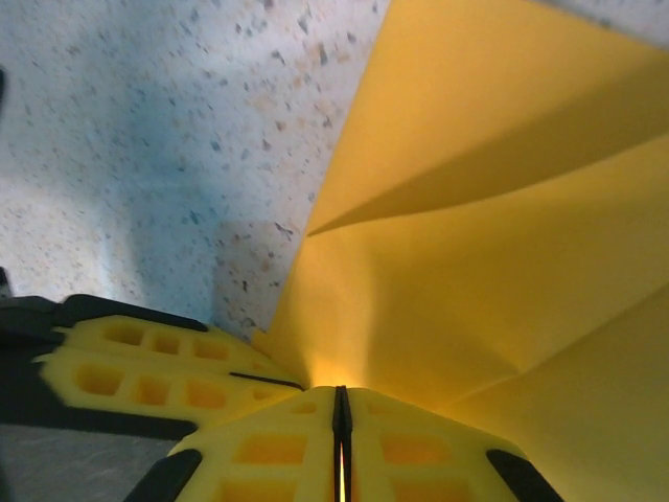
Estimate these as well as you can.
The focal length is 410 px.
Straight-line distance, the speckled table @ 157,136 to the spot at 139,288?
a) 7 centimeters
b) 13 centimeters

a) 7 centimeters

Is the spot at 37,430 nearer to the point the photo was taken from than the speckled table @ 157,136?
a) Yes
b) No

a) Yes

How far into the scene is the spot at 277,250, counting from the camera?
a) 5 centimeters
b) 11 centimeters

b) 11 centimeters

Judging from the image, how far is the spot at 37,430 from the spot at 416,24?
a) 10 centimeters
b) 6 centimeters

a) 10 centimeters

